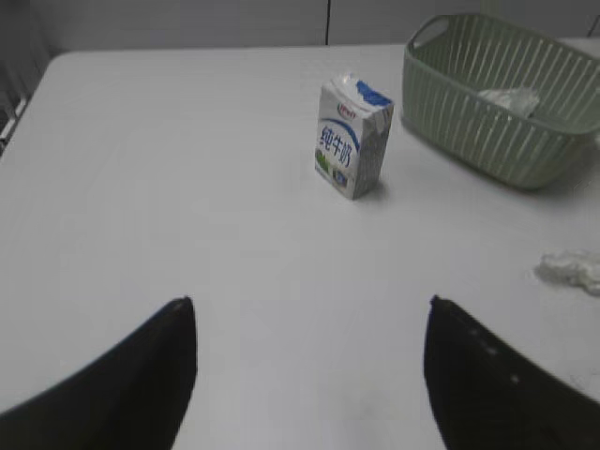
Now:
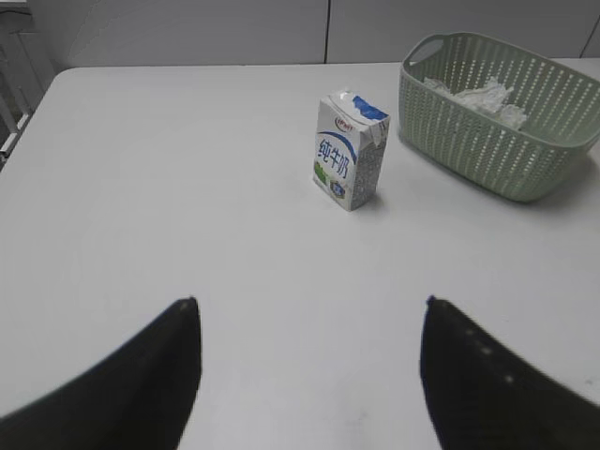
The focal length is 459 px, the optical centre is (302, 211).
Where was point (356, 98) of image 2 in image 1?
[359, 83]
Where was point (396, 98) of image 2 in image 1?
[399, 82]
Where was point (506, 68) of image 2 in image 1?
[513, 50]
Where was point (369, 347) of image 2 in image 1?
[372, 338]
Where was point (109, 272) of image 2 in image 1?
[109, 263]
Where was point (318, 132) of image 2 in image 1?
[320, 119]
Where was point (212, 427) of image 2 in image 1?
[215, 419]
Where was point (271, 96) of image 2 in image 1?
[271, 80]
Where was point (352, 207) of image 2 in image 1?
[354, 196]
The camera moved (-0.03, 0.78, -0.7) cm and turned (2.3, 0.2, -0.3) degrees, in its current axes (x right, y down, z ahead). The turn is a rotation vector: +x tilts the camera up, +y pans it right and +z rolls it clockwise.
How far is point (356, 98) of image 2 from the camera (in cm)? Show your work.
Match in image 1: (359, 83)
Lens distortion: small
Without the rotation = (359, 83) rotated by (-2.3, -0.2, 0.3) degrees = (357, 103)
Parallax in y = 103 - 98 = 5 px, too small to triangulate
Depth: about 44.1 cm
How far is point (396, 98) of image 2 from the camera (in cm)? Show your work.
Match in image 1: (399, 82)
Lens distortion: small
Without the rotation = (399, 82) rotated by (-2.3, -0.2, 0.3) degrees = (397, 102)
Parallax in y = 102 - 98 = 4 px, too small to triangulate
Depth: about 65.3 cm
